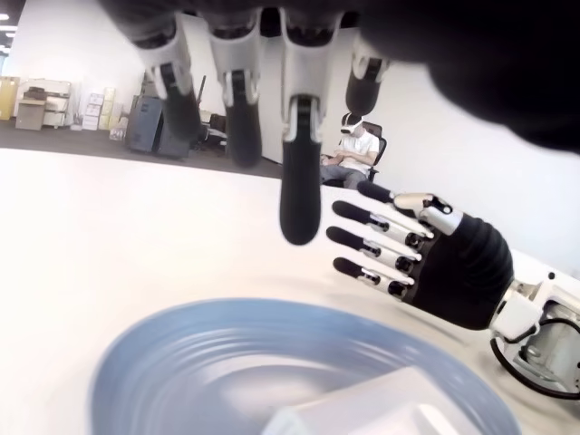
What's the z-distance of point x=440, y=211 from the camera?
20.6 cm.
